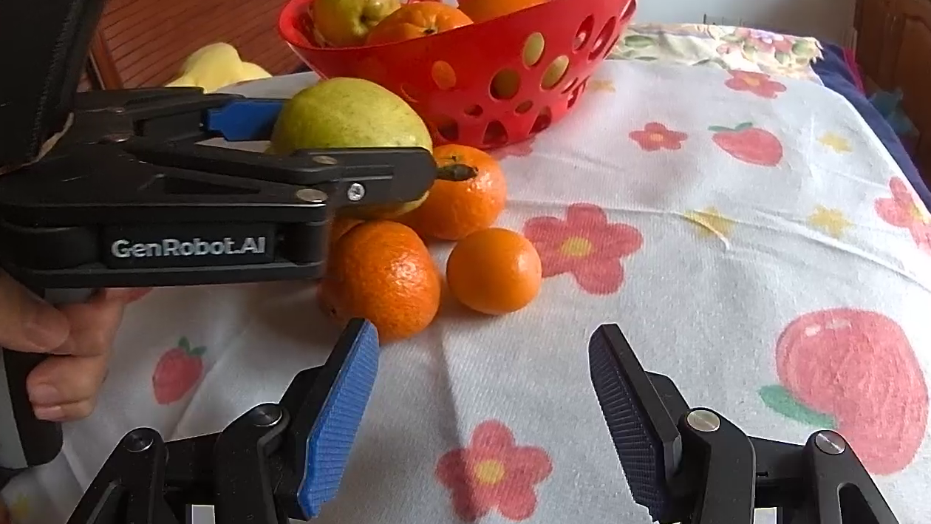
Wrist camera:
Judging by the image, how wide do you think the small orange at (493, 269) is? Approx. 1.4 inches.
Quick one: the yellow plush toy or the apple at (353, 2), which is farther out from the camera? The yellow plush toy.
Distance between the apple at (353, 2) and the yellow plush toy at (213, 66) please Approx. 22.8 inches.
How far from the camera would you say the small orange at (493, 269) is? Approx. 6.4 inches.
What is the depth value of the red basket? Approx. 7.9 inches.
